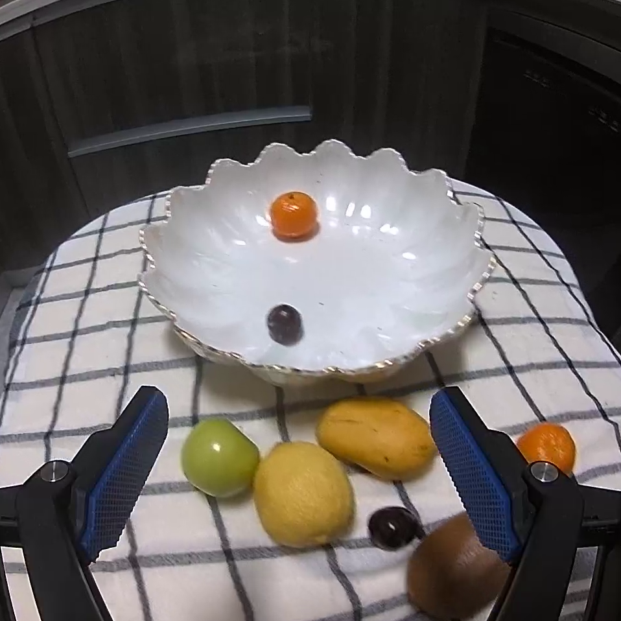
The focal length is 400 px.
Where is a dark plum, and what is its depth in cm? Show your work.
Pixel: (284, 323)
Edge pixels: (281, 304), (288, 346)
Span in the image = sqrt((288 - 281)^2 + (346 - 304)^2) = 43 px
True span: about 3.3 cm
Depth = focal length * true span / span in the image = 400 * 3.3 / 43 = 30.7 cm
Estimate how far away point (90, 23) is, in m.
0.606
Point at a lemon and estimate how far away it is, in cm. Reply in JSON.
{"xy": [302, 495], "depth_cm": 18.0}
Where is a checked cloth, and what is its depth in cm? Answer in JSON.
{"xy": [83, 312], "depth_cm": 34.2}
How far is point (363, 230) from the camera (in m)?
0.400
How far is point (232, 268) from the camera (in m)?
0.369
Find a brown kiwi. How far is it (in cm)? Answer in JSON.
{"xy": [453, 568], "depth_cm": 14.7}
